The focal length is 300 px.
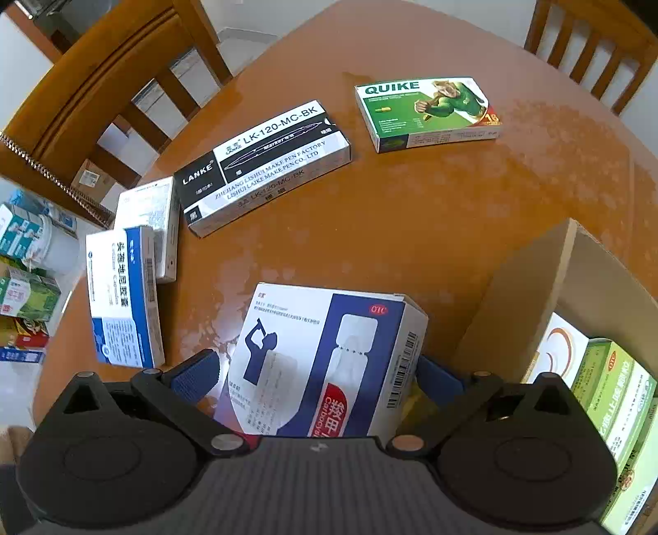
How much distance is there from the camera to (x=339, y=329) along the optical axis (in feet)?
0.487

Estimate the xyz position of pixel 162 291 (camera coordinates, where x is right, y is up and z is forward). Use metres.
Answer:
(-0.141, -0.010, 0.254)

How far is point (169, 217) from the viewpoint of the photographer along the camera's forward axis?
0.246 m

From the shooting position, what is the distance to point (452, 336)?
214 millimetres

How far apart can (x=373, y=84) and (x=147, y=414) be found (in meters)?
0.300

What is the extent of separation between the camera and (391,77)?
27.1cm

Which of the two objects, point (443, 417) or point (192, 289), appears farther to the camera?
point (192, 289)

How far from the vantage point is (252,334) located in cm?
19.4

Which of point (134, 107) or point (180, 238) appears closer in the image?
point (180, 238)

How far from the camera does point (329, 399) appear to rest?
0.144 metres

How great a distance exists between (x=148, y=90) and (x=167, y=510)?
199.1 cm

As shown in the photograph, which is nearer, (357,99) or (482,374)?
(482,374)

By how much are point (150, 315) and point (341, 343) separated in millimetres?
165

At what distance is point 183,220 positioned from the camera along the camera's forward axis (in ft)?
0.867

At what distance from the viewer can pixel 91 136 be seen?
32.8cm

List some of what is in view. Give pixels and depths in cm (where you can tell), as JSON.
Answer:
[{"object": "white box", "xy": [148, 222]}, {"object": "brown table", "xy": [411, 205], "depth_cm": 23.8}, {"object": "green QUIKE box", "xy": [427, 110], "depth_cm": 22.9}]

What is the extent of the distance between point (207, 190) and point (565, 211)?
33.2 cm

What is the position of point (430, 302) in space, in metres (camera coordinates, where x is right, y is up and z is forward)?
(0.086, -0.016, 0.221)
